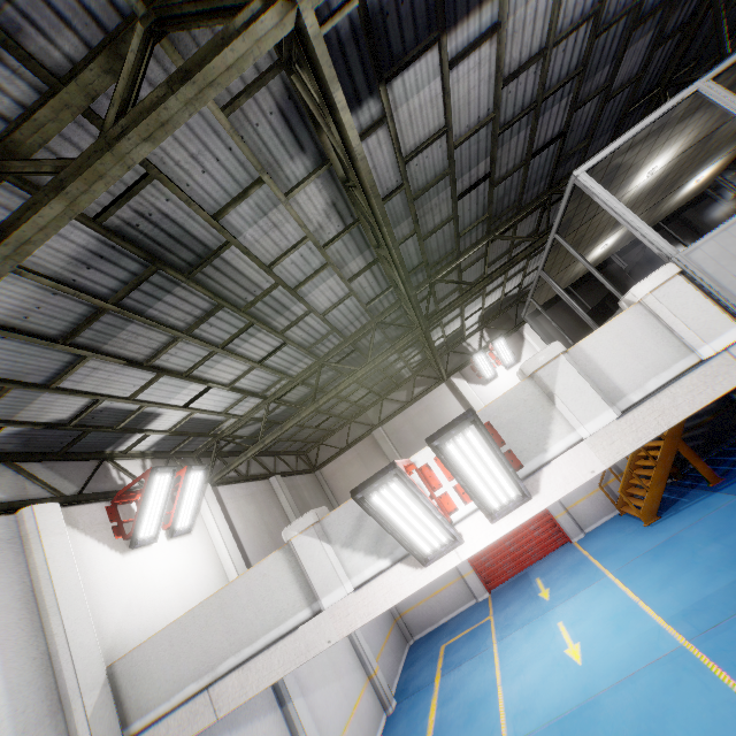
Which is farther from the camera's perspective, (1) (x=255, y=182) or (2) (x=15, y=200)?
(1) (x=255, y=182)

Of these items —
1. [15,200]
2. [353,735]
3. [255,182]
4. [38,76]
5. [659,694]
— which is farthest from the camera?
[353,735]

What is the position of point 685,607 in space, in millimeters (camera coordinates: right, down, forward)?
(6507, 4907, 7531)

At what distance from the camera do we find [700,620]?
7000mm

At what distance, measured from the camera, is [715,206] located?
15.5 meters

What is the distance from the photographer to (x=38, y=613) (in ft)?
18.2

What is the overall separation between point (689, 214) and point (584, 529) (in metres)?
13.8

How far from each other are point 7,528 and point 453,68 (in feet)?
31.9

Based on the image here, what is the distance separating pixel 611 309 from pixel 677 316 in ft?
12.9

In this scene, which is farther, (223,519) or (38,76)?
(223,519)

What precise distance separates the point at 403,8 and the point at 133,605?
10034 mm

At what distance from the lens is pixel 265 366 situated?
903 cm

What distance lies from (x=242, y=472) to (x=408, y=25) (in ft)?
39.8

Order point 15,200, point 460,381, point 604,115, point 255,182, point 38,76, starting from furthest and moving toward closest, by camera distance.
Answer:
point 460,381 → point 604,115 → point 255,182 → point 15,200 → point 38,76

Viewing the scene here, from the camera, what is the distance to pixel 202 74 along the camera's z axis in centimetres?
269

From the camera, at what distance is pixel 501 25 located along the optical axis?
498cm

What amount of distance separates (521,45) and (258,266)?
522 centimetres

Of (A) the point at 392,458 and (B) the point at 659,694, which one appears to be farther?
(A) the point at 392,458

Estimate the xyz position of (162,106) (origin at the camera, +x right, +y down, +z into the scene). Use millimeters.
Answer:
(-1512, -1927, 2711)

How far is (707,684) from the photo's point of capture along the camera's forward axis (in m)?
5.77

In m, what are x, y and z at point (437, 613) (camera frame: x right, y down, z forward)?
(2.84, 10.03, 15.04)

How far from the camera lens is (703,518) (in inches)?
400

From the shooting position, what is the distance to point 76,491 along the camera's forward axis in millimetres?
7234
